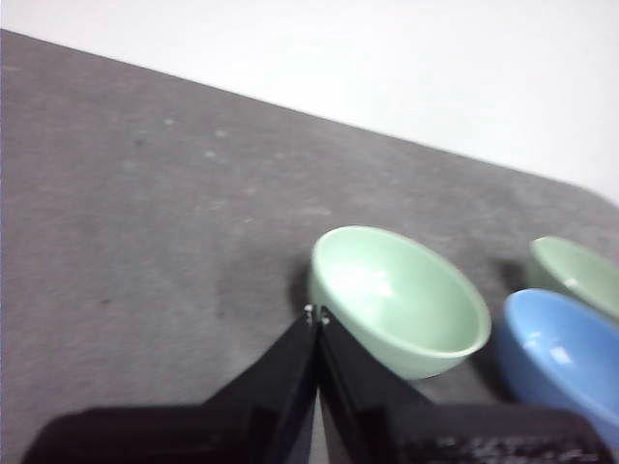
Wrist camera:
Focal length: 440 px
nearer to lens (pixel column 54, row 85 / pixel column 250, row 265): pixel column 250, row 265
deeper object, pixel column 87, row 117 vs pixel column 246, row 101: pixel column 246, row 101
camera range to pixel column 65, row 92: 20.1 inches
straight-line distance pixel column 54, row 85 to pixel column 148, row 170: 7.8 inches
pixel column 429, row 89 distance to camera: 31.9 inches
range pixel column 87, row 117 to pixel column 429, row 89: 22.8 inches
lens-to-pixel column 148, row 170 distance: 17.1 inches
